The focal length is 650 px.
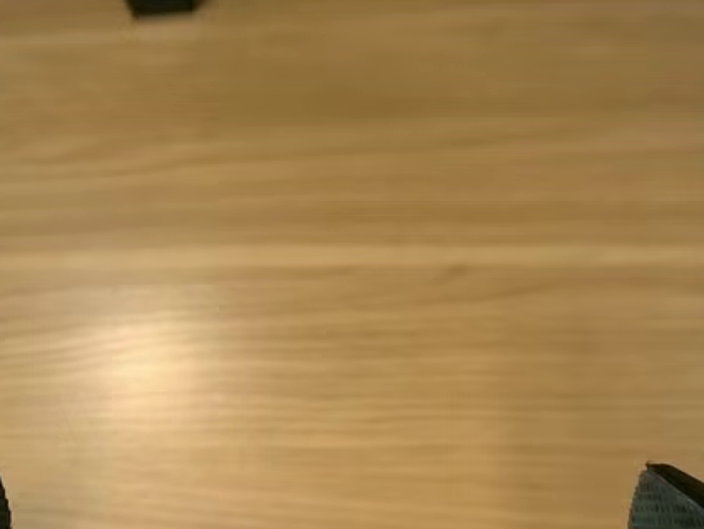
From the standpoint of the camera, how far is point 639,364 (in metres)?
0.311

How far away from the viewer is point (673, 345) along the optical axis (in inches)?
12.36

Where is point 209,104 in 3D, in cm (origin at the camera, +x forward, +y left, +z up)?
(40.4, 9.0, 10.1)

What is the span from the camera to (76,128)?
1.329ft

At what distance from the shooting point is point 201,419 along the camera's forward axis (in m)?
0.315

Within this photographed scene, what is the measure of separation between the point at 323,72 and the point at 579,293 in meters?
0.204

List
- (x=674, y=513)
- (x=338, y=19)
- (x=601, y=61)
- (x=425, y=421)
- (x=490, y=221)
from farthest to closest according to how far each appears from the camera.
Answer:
(x=338, y=19) > (x=601, y=61) > (x=490, y=221) > (x=425, y=421) > (x=674, y=513)

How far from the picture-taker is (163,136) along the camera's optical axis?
0.396 metres

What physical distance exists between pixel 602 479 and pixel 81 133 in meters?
0.353

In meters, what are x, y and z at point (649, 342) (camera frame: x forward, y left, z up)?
(0.316, -0.141, -0.037)

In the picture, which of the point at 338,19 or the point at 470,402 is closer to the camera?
the point at 470,402

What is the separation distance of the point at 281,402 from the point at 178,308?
7.8cm

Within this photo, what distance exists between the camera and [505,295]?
33.2 cm

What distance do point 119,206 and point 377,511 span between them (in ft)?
0.733

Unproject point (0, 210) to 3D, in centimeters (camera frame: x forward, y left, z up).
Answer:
(38.1, 21.3, 3.3)

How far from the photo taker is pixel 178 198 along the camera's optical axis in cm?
37.4

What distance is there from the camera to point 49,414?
32.2cm

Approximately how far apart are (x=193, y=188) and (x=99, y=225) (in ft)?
0.192

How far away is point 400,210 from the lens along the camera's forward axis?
0.359 m

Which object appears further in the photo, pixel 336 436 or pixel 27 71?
pixel 27 71

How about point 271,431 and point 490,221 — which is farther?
point 490,221

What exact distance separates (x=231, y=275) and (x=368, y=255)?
0.075 m

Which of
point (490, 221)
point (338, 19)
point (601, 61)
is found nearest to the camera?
point (490, 221)
